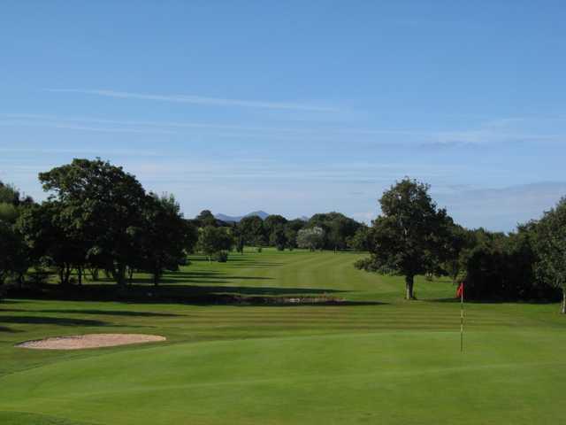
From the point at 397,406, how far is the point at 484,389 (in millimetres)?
3083

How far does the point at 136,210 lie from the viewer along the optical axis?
6956cm

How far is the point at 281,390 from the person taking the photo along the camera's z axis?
17656 mm

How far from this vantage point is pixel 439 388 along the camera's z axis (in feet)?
56.7

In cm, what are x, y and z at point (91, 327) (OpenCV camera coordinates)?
(-1231, 736, 4050)

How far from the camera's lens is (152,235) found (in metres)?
68.9

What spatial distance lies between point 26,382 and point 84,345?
35.4ft

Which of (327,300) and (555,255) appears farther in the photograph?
(327,300)

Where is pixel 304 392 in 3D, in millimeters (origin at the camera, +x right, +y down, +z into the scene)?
(593, 4927, 17250)

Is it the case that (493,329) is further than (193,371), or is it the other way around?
(493,329)

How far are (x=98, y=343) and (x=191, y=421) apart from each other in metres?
20.2

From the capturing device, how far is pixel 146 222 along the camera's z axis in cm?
6919

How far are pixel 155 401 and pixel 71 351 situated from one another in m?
15.4

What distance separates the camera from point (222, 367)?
22594mm

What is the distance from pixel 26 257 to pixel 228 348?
4265 centimetres

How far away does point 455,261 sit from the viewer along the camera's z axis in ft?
220

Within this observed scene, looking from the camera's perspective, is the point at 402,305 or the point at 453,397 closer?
the point at 453,397

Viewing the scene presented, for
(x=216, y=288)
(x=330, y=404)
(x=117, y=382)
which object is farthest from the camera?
(x=216, y=288)

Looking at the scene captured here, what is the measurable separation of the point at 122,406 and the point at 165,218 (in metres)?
56.0

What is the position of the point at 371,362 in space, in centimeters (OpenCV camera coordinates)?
(313, 529, 2222)

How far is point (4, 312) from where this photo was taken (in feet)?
157

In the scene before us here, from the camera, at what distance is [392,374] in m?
19.5

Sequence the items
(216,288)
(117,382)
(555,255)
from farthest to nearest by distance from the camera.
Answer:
(216,288) → (555,255) → (117,382)
